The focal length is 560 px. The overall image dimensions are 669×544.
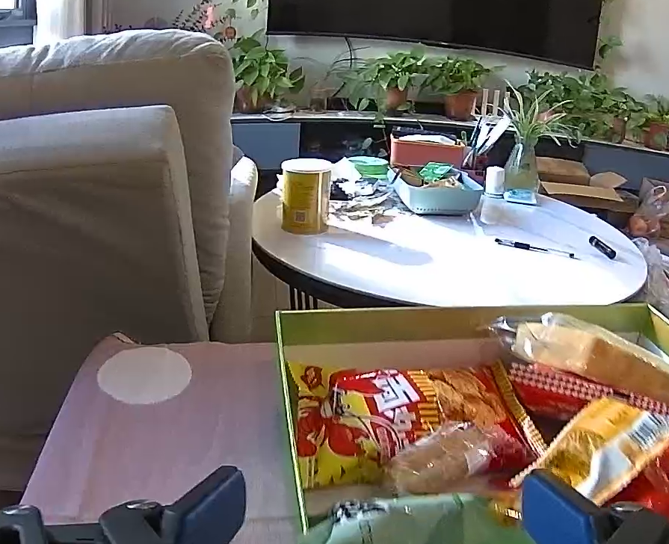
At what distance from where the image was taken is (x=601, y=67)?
2534 millimetres

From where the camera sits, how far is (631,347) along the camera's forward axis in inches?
11.47

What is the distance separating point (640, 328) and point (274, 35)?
229.0 centimetres

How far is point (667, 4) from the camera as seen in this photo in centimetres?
240.8

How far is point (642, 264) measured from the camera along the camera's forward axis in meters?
0.94

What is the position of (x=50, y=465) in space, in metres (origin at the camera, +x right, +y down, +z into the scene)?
(-0.174, 0.110, 0.293)

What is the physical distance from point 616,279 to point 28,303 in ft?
2.79

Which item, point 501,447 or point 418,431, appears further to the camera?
point 418,431

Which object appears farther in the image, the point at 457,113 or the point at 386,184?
the point at 457,113

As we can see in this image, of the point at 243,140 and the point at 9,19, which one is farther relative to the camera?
the point at 243,140

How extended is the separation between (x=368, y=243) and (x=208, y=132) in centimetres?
44.0

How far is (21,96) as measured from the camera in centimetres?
44.5

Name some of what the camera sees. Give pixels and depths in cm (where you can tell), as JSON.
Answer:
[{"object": "pink cloth", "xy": [157, 437], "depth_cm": 32.4}, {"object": "green box", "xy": [560, 315]}, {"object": "yellow canister", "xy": [306, 196], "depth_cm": 94.6}]

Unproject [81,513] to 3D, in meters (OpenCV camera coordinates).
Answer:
(-0.140, 0.125, 0.261)

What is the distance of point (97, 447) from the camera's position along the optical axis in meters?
0.31

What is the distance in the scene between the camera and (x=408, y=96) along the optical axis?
93.98 inches

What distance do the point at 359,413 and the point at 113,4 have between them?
248.7cm

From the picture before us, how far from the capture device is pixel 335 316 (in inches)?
13.34
